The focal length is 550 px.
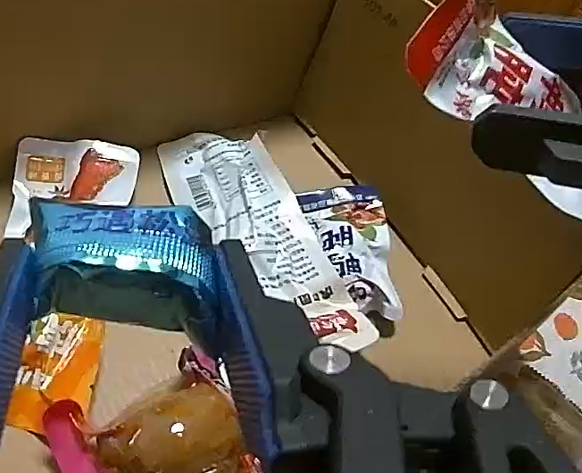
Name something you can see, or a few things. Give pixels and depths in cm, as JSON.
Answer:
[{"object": "blue packet", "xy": [115, 240], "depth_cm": 10.9}, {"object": "box", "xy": [93, 48], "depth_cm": 25.8}]

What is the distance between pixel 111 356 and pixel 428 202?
0.621ft

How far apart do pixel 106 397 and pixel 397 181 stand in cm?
20.1

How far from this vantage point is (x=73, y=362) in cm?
21.7

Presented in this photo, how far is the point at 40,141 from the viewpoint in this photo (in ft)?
0.91

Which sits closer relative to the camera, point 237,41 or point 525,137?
point 525,137

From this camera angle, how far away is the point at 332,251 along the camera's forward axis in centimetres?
29.0

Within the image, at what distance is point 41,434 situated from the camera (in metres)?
0.20

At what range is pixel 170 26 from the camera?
0.907ft

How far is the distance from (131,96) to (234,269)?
0.714 feet

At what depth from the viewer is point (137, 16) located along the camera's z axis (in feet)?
0.85

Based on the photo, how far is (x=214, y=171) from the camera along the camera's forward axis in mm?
309

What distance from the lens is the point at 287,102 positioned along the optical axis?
37.3 centimetres

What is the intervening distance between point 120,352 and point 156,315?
5.64 inches

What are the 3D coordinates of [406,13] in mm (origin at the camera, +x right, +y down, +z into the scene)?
(71, -120, 292)

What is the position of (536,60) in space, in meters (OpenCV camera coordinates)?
(0.093, -0.056, 0.180)

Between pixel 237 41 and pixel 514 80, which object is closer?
pixel 514 80

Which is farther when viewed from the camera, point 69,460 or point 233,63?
point 233,63
